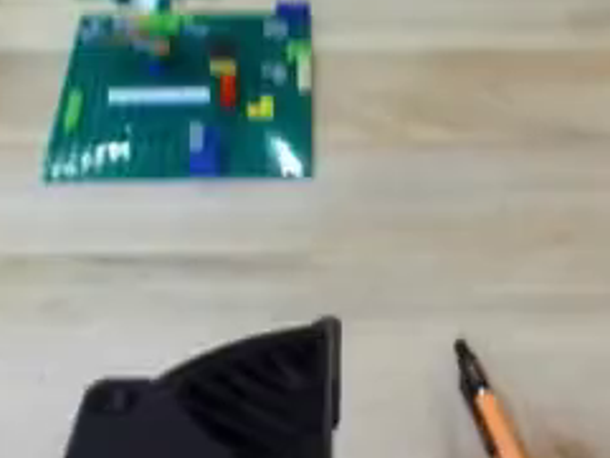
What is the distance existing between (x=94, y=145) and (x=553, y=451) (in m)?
0.32

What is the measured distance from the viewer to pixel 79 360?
1.521 ft

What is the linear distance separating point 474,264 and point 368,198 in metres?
0.08

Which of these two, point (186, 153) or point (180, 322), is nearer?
point (180, 322)

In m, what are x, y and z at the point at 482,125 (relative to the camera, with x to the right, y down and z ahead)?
(0.111, -0.065, 0.575)

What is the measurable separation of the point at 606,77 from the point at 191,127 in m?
0.27

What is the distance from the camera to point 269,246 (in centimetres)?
51.1

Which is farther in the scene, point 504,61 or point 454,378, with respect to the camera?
point 504,61

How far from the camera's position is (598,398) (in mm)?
442

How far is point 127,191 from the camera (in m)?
0.54

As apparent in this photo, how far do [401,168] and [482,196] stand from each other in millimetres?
51

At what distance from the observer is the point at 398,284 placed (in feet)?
1.61

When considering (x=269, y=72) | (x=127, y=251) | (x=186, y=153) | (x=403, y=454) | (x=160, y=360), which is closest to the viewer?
(x=403, y=454)

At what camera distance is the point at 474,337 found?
18.42 inches

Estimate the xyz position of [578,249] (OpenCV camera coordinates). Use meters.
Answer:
(0.152, 0.011, 0.505)

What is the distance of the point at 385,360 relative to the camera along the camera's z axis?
1.507 feet

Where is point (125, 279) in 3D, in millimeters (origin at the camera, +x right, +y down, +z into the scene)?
(-96, 27, 498)

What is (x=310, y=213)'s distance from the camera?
20.72 inches

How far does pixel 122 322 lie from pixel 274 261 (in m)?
0.09

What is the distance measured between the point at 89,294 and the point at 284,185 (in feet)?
0.42

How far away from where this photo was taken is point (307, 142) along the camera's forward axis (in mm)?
564

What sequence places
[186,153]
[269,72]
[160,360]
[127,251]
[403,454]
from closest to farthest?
[403,454], [160,360], [127,251], [186,153], [269,72]

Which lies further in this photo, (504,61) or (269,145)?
(504,61)
